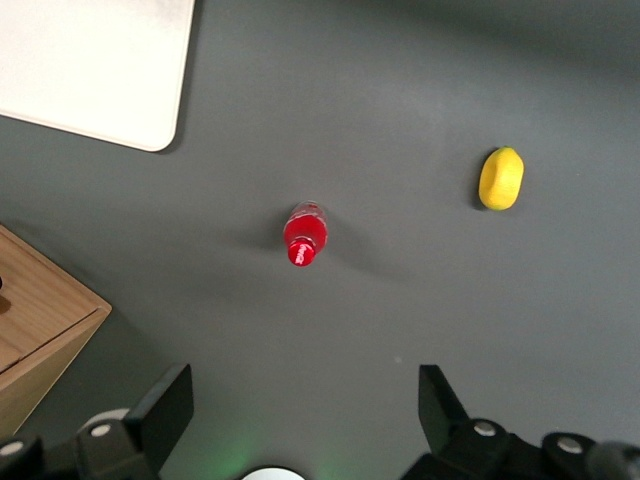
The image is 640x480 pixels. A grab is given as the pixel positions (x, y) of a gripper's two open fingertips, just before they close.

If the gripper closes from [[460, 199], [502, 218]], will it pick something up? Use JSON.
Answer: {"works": false, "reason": "slips"}

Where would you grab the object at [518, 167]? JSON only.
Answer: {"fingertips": [[473, 179], [523, 181]]}

